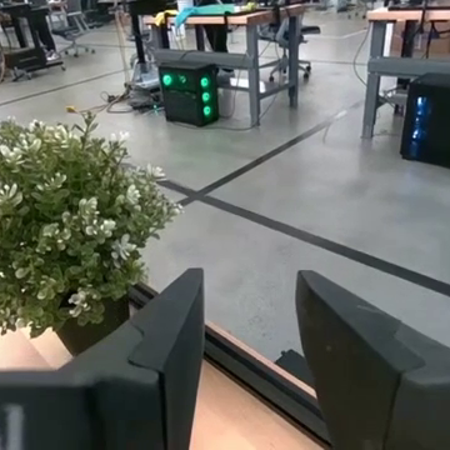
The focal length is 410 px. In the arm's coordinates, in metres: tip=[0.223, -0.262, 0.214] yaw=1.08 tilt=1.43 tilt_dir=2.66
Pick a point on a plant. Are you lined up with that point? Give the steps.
Plant: at (36, 258)
Going straight down, the gripper lands: below the picture
Gap right in the picture ≈ -0.139 m
Gap up in the picture ≈ 0.143 m
Picture right, in the arm's axes = (cos(yaw), sin(yaw)) = (cos(1.08), sin(1.08)) = (0.471, 0.882)
Picture up, in the arm's axes = (-sin(yaw), cos(yaw)) = (-0.882, 0.471)
Move = gap right × picture right + gap up × picture up = -0.139 × (0.471, 0.882) + 0.143 × (-0.882, 0.471) = (-0.192, -0.055) m
New position = tip + move = (0.223, -0.262) + (-0.192, -0.055) = (0.031, -0.317) m
Distance to move = √((-0.192)² + (-0.055)²) = 0.200 m
Lined up (within 0.02 m)? 0.200 ≥ 0.02, so no
